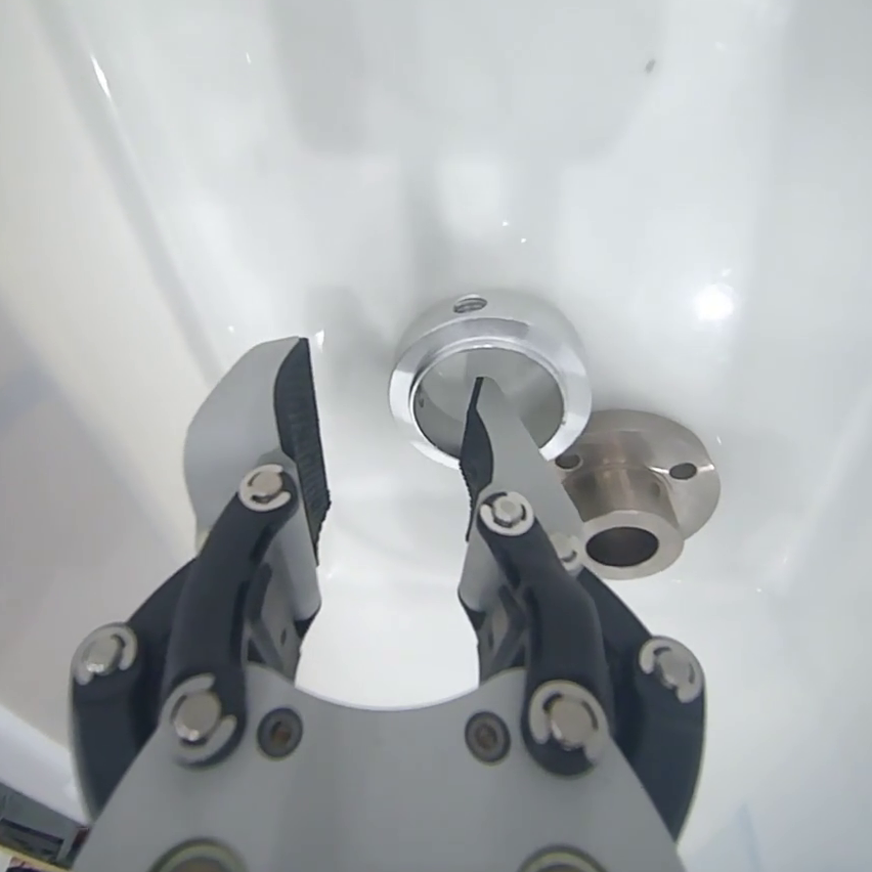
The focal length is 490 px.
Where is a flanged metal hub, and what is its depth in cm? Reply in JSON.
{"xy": [640, 502], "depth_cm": 12.0}
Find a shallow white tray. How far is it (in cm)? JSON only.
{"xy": [153, 101], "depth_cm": 10.4}
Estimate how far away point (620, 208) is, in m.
0.10
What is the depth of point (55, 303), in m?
0.14
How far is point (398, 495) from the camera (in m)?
0.17
